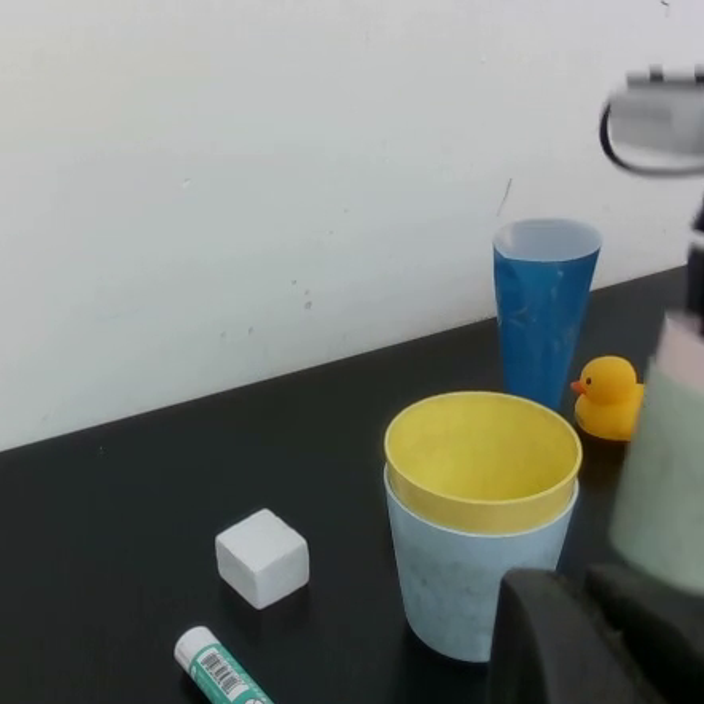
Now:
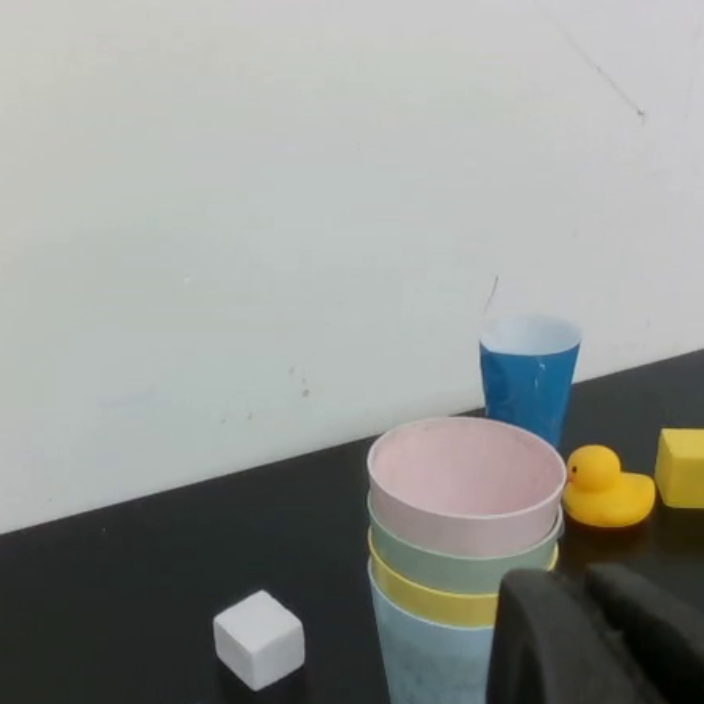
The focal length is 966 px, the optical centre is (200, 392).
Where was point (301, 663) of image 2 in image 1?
[306, 581]
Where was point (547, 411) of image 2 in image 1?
[563, 321]
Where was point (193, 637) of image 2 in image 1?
[194, 555]
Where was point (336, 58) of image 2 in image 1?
out of view
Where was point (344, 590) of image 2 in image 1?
[349, 506]
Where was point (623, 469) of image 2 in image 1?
[638, 380]
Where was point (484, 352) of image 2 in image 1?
[499, 259]
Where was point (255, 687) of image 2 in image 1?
[259, 605]
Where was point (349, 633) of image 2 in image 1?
[354, 550]
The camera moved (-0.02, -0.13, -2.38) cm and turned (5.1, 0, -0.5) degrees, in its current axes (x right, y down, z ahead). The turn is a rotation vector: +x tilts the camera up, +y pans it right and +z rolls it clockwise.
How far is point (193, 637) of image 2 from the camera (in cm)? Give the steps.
In image 1: (194, 555)
Lens distortion: small
Corrected for the turn = (194, 555) rotated by (-5.1, 0, 0.5) degrees = (192, 645)
Disparity in y = 645 - 637 = 8 px, too small to triangulate
Estimated depth ≈ 54.2 cm
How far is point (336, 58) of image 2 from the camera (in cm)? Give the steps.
In image 1: out of view, so can't triangulate
Estimated depth ≈ 59.0 cm
